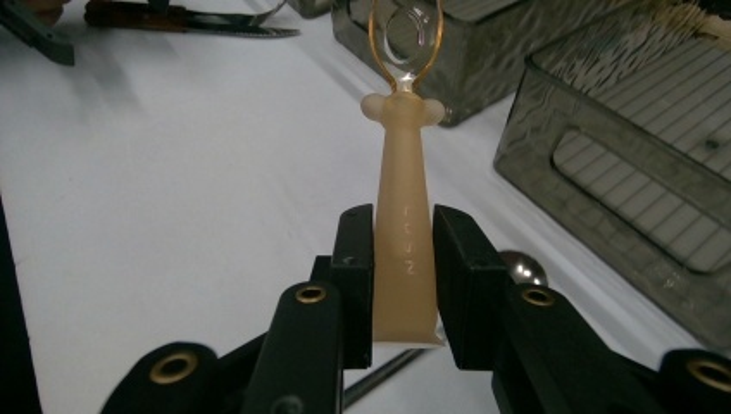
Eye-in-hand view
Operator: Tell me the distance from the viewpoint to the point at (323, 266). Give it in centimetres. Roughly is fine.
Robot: 8 centimetres.
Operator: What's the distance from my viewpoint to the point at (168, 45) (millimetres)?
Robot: 334 millimetres.
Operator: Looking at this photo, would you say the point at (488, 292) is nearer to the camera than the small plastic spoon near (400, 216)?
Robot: Yes.
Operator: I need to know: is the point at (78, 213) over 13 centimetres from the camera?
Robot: Yes.
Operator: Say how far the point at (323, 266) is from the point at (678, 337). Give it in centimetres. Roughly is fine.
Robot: 19 centimetres.
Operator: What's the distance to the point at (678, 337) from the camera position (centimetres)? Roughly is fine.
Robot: 18 centimetres.
